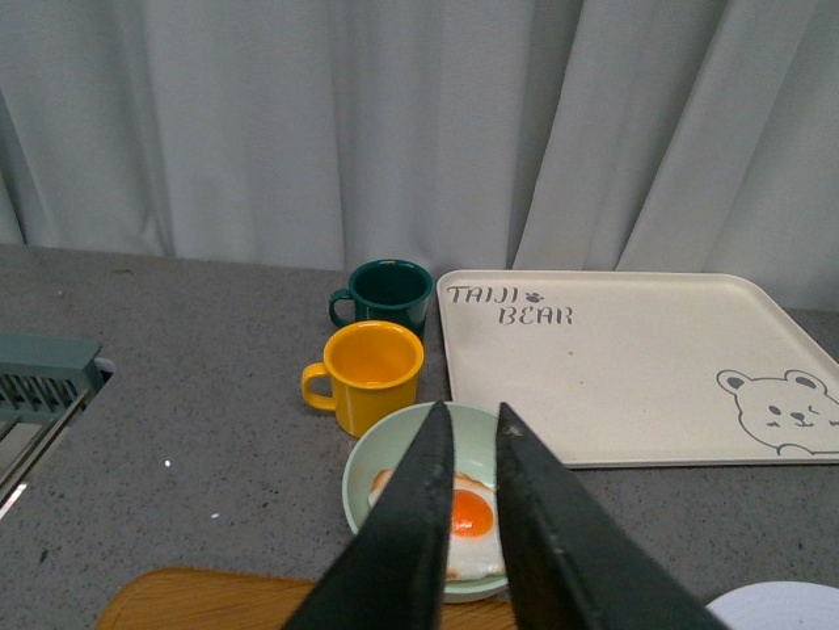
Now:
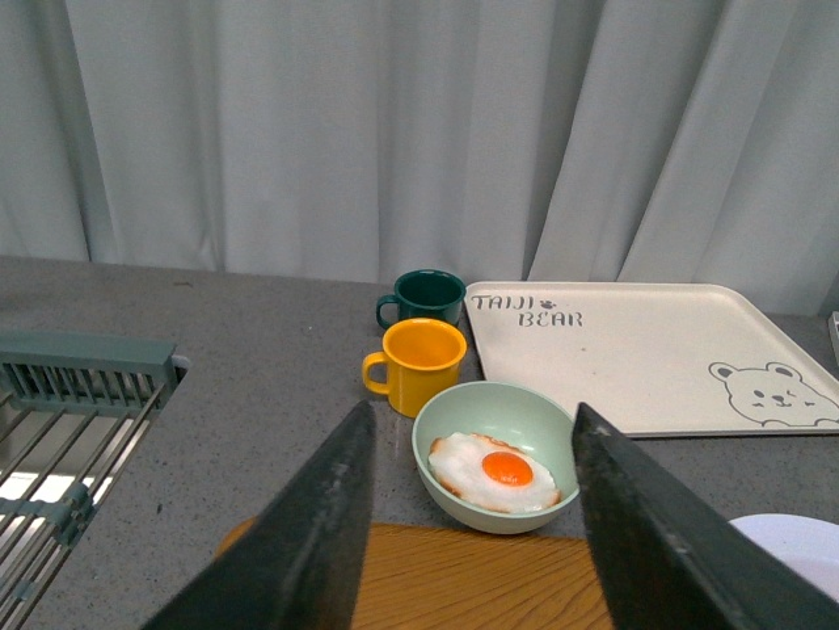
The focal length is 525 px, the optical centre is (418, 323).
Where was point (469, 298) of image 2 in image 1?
[444, 290]
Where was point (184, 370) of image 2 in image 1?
[108, 375]
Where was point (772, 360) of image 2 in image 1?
[792, 367]
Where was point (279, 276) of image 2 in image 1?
[233, 262]
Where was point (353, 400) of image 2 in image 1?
[295, 416]
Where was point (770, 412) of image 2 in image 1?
[787, 434]
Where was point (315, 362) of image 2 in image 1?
[257, 368]
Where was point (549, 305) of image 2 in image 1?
[536, 298]
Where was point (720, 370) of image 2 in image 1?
[730, 380]
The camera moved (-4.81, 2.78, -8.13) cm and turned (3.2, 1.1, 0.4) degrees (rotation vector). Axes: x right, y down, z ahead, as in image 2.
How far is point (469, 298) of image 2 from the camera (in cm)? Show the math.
Same point in image 1: (444, 290)
Lens distortion: small
With the camera's turn undone = (444, 290) rotated by (-3.2, -1.1, -0.4) degrees = (434, 319)
Shift in x = 434 - 469 = -35 px
Pixels from centre = 434 - 418 = 16 px
Depth = (focal length · move right - pixels from centre · move ahead) / shift = (525 · (-4.81) - 16 · (-8.13)) / (-35) = (-2525.25 - (-130.08)) / (-35) = -2395.17 / (-35) = 68.4 cm
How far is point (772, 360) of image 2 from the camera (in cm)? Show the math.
Same point in image 1: (792, 367)
Lens distortion: small
With the camera's turn undone = (792, 367) rotated by (-3.2, -1.1, -0.4) degrees = (780, 393)
Shift in y = 393 - 360 = 33 px
Pixels from centre = 393 - 323 = 70 px
Depth = (focal length · move down - pixels from centre · move ahead) / shift = (525 · 2.78 - 70 · (-8.13)) / 33 = (1459.5 - (-569.1)) / 33 = 2028.6 / 33 = 61.5 cm
